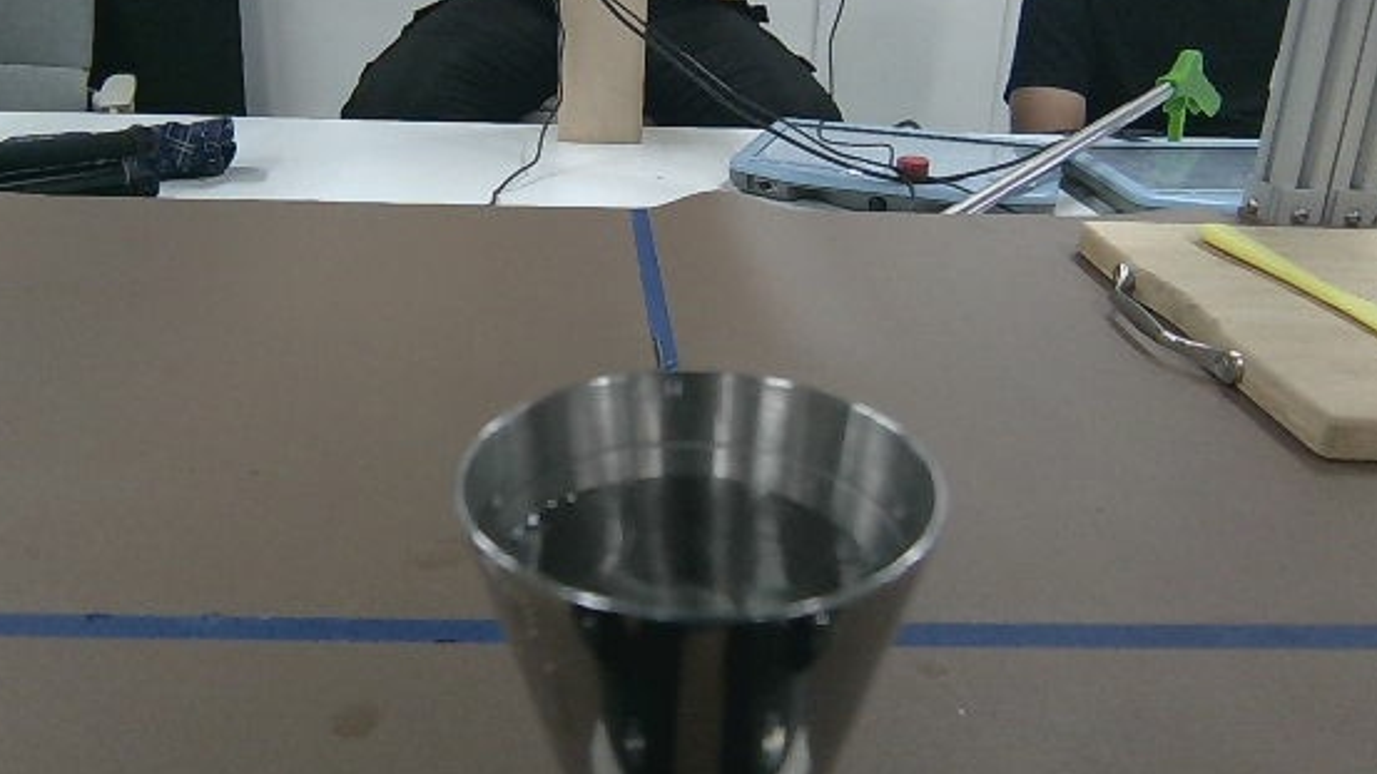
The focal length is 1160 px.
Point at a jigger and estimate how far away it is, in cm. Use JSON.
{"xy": [700, 546], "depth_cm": 19.4}
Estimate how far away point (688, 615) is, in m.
0.138
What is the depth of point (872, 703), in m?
0.289
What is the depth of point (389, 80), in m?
1.463
